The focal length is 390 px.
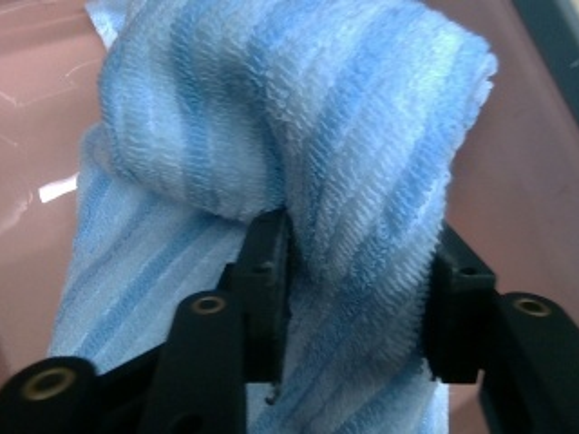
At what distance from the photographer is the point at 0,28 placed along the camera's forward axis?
6.34 inches

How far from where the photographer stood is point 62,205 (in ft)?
0.51

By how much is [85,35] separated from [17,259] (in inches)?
3.75

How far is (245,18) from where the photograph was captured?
0.09m

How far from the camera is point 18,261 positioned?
149 mm

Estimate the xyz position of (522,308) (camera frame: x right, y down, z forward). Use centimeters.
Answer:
(4.1, 1.6, 6.6)

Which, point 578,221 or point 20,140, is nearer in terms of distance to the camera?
point 578,221

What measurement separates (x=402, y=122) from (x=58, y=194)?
13.7cm

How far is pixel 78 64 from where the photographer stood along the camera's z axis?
0.545ft

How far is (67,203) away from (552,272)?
179mm

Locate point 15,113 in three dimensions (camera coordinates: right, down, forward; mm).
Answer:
(-107, -41, 158)

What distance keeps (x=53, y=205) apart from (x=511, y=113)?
6.56 inches

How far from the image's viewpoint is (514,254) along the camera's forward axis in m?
0.14

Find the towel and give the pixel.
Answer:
(290,116)

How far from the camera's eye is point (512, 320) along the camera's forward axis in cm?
6.2

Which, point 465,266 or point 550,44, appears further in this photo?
point 550,44

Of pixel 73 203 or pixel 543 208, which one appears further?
pixel 73 203

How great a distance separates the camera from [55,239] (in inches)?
5.99
